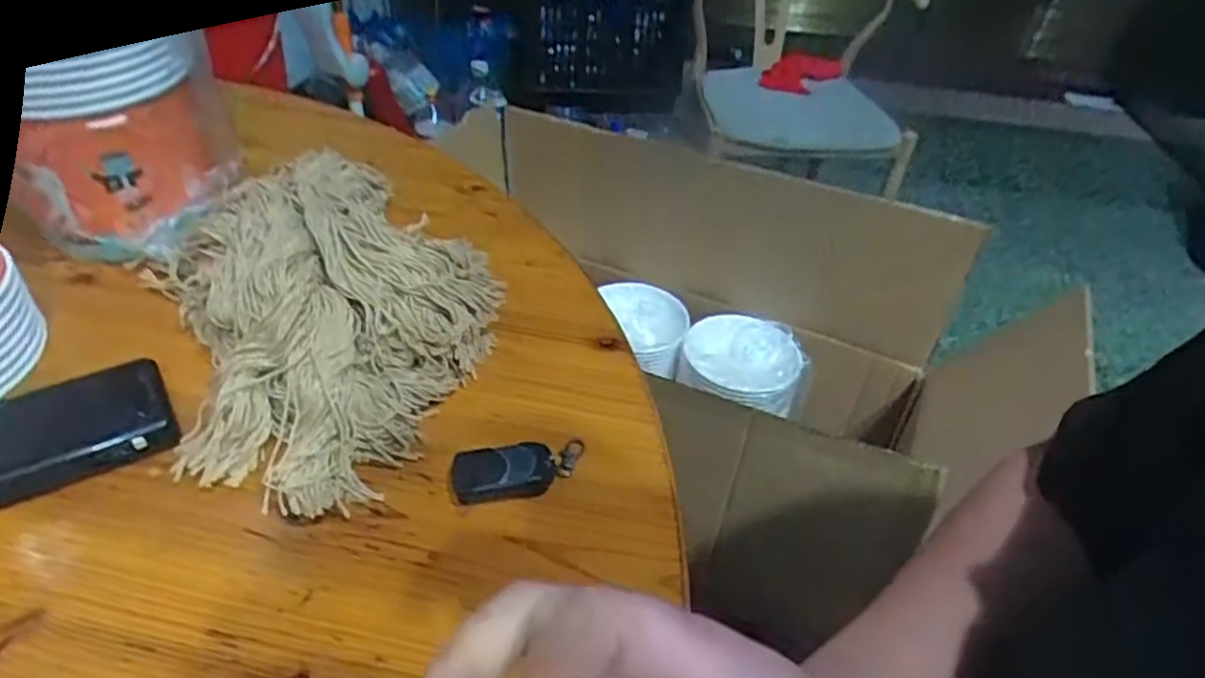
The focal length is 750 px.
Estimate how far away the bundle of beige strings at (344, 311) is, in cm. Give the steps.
Opposite edges: (390, 184), (172, 473)
Physical size ≈ 25.2 cm
Apparent size = √((390 − 172)² + (473 − 184)²) = 362 px
Depth = focal length × physical size / apparent size = 750 × 25.2 / 362 = 52.2 cm
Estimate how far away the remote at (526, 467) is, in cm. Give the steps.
Opposite edges: (449, 472), (581, 456)
Physical size ≈ 8.4 cm
Apparent size = √((581 − 449)² + (472 − 456)²) = 133 px
Depth = focal length × physical size / apparent size = 750 × 8.4 / 133 = 47.4 cm
